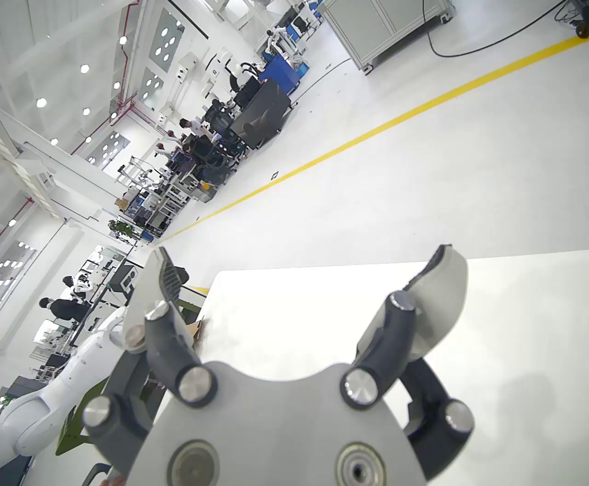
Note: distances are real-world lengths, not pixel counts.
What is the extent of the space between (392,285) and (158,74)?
334.80 inches

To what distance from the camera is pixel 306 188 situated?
2.159 metres

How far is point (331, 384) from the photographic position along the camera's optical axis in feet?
0.194

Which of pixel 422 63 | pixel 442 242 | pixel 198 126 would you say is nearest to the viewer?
pixel 442 242

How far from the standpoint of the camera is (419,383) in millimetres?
74

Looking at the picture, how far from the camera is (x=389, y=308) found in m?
0.074

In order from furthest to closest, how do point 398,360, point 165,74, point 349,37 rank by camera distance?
point 165,74 → point 349,37 → point 398,360

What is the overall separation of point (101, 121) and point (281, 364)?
30.681 ft

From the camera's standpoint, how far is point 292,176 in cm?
251.8

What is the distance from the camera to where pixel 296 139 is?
2.945 meters

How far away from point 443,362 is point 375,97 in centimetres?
247.0

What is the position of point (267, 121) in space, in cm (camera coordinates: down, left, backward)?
(-160.6, 32.0, -317.6)

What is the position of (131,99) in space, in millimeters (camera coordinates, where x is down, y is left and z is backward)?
(-4218, 5064, -6686)

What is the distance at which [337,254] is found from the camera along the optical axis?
1.391 metres

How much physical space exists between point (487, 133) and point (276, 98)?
2.752 meters

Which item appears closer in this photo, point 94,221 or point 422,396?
point 422,396

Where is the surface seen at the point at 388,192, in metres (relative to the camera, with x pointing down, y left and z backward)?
(-0.243, -0.623, -1.365)

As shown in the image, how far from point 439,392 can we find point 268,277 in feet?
1.958

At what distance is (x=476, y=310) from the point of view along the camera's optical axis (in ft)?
0.888

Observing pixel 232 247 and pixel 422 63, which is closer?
pixel 422 63

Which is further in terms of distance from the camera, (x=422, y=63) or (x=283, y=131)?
(x=283, y=131)

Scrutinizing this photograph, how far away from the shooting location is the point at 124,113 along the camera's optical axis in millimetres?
6730

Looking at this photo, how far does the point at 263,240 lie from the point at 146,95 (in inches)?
298.28
